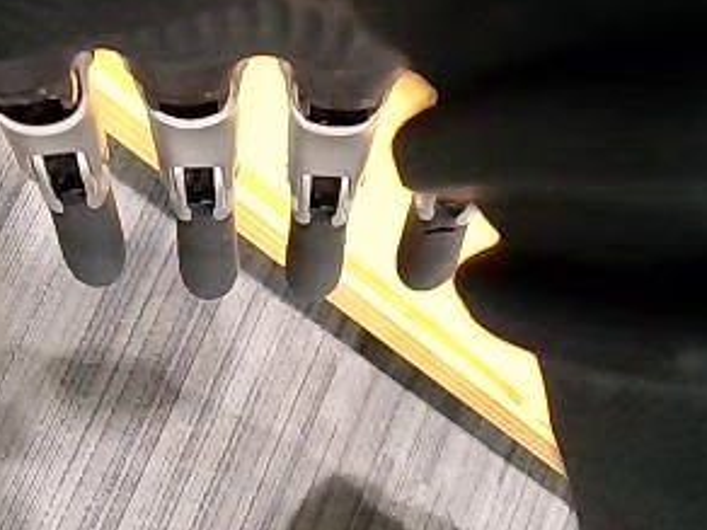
the depth at the spot at pixel (168,102)? In centimeters, please.
12.6 centimeters.
From where this photo was taken, how far away is the spot at pixel (437,114)? In centimeters, please.
6.8 centimeters.
Less than 30 centimeters from the camera: is that where the spot at pixel (18,366) is?
No.
